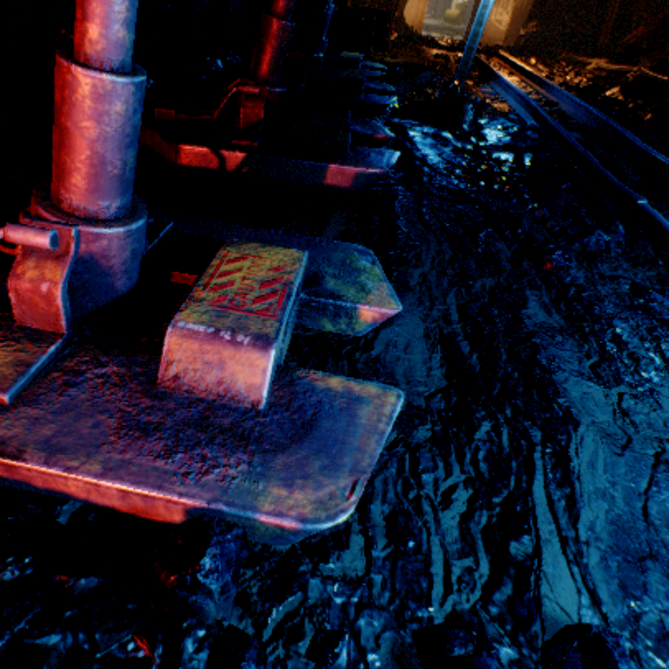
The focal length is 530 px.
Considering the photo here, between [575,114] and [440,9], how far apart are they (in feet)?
132

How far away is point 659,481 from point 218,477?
147cm

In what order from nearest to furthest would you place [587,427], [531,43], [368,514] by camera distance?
[368,514], [587,427], [531,43]

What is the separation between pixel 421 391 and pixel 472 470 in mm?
416

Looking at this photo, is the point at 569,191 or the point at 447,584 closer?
the point at 447,584

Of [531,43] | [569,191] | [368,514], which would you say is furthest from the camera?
[531,43]

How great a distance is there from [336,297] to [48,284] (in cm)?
110

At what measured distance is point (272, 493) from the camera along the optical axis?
132 cm

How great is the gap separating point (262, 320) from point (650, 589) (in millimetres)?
1293

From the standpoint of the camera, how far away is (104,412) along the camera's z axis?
144 centimetres

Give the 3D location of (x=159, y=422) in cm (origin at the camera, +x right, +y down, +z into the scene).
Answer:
(-50, 25, 144)

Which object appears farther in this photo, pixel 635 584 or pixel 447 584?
pixel 635 584

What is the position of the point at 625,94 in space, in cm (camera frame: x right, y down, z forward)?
(542, -453, 1067)

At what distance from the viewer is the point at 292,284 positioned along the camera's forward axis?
75.5 inches

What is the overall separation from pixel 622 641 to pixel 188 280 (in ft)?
5.93

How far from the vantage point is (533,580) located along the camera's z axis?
140 cm

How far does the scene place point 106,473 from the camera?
127 cm

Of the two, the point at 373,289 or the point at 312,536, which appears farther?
the point at 373,289

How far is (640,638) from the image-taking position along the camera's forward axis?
1362 mm

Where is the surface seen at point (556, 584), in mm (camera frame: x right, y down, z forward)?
(553, 636, 1414)

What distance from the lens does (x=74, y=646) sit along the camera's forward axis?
1.01 meters

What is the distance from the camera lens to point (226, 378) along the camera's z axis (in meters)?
1.57

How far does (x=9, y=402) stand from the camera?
1392 millimetres
